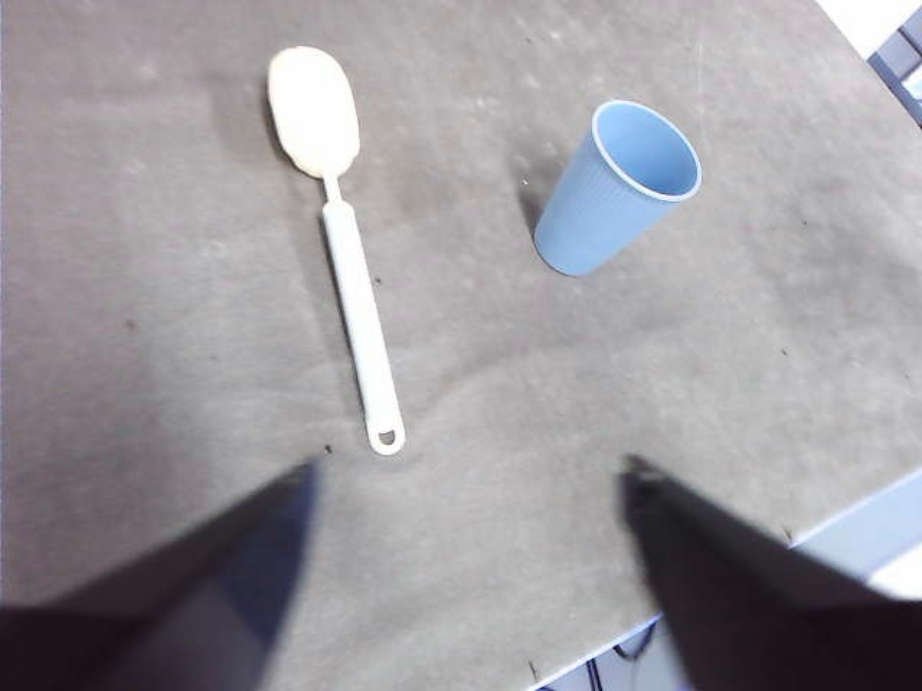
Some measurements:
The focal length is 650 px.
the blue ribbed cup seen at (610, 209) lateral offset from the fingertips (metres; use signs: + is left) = -0.088
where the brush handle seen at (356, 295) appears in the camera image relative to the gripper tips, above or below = above
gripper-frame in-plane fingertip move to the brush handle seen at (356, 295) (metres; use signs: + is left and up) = [0.069, -0.036]
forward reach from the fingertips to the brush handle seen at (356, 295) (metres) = 0.259
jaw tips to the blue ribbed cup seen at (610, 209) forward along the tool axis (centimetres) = 30.7
